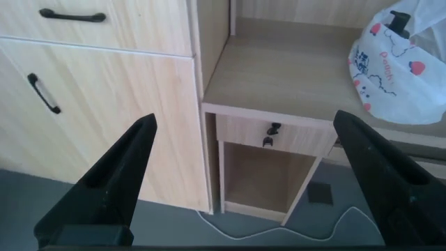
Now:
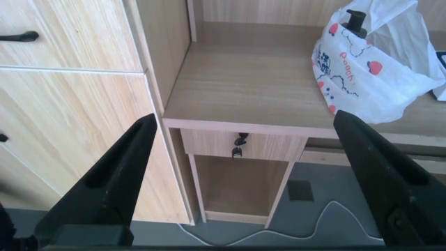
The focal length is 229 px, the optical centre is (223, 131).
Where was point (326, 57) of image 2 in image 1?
[364, 56]
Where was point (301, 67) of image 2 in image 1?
[337, 66]
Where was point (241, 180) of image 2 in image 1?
[262, 176]
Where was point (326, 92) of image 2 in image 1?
[362, 90]
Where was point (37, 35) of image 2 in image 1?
[104, 17]
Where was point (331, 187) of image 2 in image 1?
[352, 193]
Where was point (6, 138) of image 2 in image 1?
[59, 110]
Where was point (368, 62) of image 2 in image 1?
[411, 62]
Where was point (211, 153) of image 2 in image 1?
[241, 141]
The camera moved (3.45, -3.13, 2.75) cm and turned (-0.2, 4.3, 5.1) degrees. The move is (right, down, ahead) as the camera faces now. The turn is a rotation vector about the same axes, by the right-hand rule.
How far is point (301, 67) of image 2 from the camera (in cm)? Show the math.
Same point in image 1: (337, 66)
Lens distortion: small
Corrected for the turn = (337, 66) rotated by (0.2, -4.3, -5.1) degrees = (310, 58)
Disparity in x = 310 - 301 = 9 px, too small to triangulate
Estimated depth ≈ 58.5 cm
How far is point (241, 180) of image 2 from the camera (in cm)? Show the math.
Same point in image 1: (262, 176)
Lens distortion: small
Corrected for the turn = (262, 176) rotated by (0.2, -4.3, -5.1) degrees = (248, 172)
Disparity in y = 172 - 180 = -8 px, too small to triangulate
Estimated depth ≈ 98.6 cm
